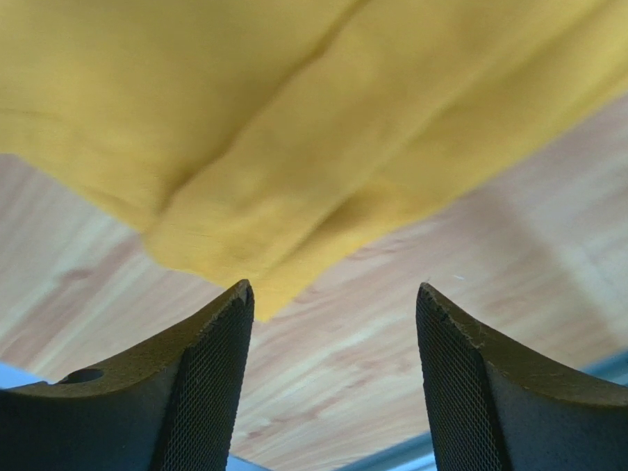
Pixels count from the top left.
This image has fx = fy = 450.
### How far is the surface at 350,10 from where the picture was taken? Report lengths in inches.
5.8 in.

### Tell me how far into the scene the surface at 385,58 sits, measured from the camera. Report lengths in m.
Depth: 0.156 m.

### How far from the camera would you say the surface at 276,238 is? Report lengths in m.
It's about 0.203 m away.

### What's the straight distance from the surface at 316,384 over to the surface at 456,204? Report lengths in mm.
My estimate is 159 mm.

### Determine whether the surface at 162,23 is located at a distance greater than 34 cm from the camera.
No.

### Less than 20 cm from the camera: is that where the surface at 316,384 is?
No.

